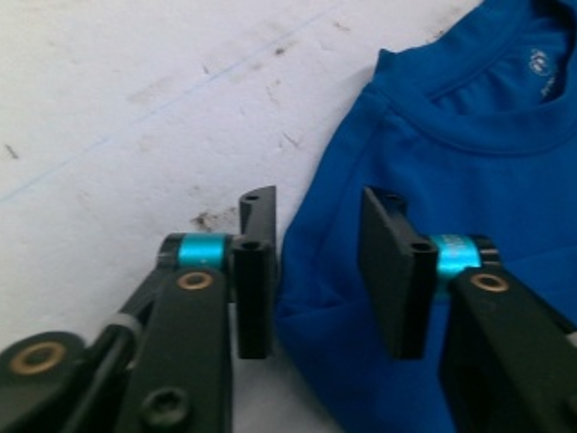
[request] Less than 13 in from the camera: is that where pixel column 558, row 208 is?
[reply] Yes
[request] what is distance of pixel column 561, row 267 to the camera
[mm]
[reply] I'd say 124 mm.
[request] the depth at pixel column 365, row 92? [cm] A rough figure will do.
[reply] Somewhere near 13 cm.
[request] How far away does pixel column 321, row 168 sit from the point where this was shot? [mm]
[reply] Roughly 124 mm from the viewpoint.
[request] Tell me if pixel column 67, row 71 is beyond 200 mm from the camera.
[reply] No
